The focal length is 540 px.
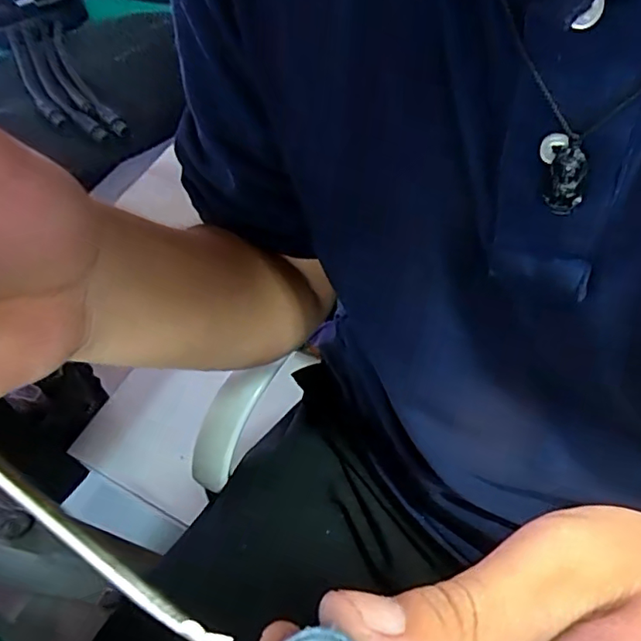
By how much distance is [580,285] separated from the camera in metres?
0.211

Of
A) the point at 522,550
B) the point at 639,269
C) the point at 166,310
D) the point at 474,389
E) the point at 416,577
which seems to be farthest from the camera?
the point at 416,577

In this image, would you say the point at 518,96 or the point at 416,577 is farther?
the point at 416,577

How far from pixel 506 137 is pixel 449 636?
0.525 ft

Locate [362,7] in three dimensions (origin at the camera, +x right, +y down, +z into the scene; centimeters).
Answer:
(1.6, -11.2, 20.4)

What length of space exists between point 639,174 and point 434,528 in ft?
0.878

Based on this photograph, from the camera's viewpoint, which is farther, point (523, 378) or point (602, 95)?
point (523, 378)

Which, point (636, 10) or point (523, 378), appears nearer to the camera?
point (636, 10)

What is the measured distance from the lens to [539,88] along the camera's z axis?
0.173 metres

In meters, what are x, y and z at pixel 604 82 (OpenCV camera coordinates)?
(0.087, -0.072, 0.163)

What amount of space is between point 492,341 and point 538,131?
4.23 inches

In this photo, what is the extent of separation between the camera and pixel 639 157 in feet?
0.559

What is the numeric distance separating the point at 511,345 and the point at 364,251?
0.088 metres

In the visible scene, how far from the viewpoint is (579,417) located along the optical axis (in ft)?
0.864

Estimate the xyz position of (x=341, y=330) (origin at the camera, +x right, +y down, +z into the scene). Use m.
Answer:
(0.019, 0.010, 0.455)

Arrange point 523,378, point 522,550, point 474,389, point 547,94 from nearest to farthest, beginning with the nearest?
point 522,550
point 547,94
point 523,378
point 474,389

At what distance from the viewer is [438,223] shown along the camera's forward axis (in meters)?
0.232

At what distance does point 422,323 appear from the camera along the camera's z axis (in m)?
0.280

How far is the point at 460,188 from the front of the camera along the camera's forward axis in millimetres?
215

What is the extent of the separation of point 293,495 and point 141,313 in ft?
0.776

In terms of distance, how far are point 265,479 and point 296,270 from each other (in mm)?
168

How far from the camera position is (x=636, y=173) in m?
0.174

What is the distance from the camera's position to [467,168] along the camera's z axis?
20.7 centimetres
